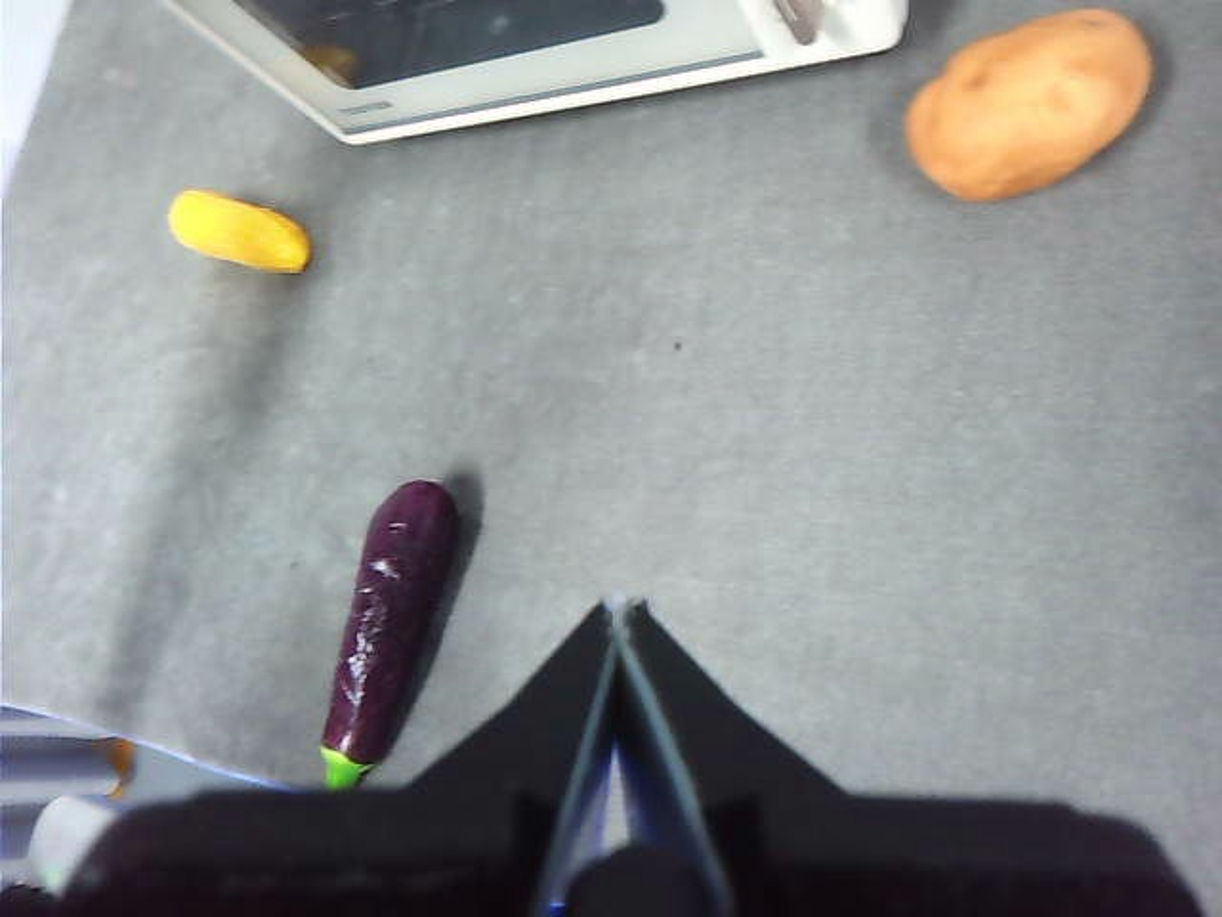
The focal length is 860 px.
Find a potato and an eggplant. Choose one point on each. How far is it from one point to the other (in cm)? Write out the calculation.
Potato: pixel (1041, 94), depth ≈ 33.7 cm
Eggplant: pixel (413, 526), depth ≈ 44.7 cm
Difference across the image ≈ 32.5 cm
Depth difference = 44.7 − 33.7 = 11.0 cm
Total distance = √(difference across the image² + depth difference²) = √(32.5² + 11.0²) = 34.3 cm
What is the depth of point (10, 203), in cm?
83.4
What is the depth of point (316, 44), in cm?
49.2
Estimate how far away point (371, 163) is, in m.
0.59
